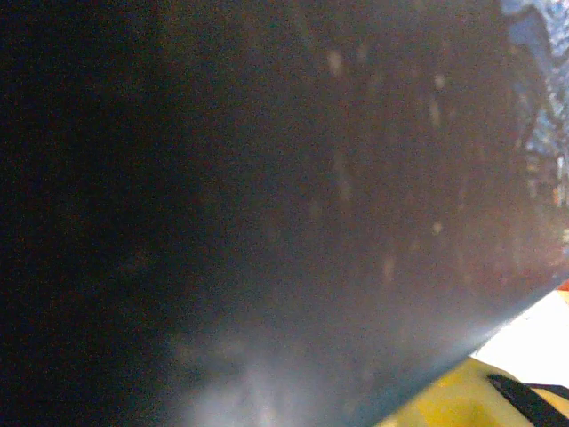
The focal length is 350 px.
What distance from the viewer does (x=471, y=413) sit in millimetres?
58

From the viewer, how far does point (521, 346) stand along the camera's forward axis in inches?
11.74

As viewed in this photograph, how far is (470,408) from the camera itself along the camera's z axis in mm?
58

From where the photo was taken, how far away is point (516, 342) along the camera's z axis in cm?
28.9
